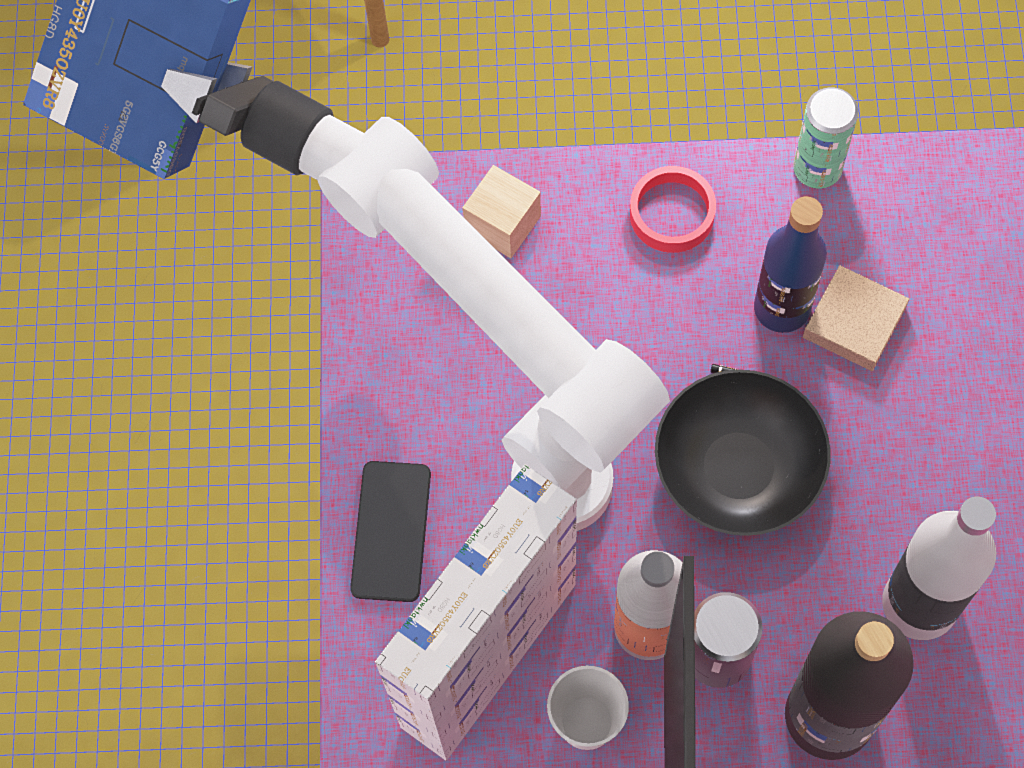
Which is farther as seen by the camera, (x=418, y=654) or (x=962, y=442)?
(x=962, y=442)

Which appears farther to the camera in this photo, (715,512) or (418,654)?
(715,512)

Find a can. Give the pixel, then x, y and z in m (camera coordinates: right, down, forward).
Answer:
(825,137), at (0.320, -0.252, 2.065)

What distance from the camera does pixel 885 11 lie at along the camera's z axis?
3.070 metres

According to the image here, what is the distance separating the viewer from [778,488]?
2052mm

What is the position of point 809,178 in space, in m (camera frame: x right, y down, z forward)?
(0.317, -0.219, 2.156)

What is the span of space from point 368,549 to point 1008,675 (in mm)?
645

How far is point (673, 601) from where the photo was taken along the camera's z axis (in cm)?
184.6

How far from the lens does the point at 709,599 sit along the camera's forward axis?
1.894m

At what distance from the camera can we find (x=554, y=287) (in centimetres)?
214.3

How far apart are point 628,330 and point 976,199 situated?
1.324ft

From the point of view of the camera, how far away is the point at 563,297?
2139 millimetres

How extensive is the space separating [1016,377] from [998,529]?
167mm

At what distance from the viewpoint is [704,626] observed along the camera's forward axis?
1.884m

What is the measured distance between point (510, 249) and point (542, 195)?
3.34 inches

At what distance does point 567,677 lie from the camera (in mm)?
1921

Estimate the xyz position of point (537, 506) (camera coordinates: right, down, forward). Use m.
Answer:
(0.022, 0.106, 1.758)

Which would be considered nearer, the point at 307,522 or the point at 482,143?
the point at 307,522
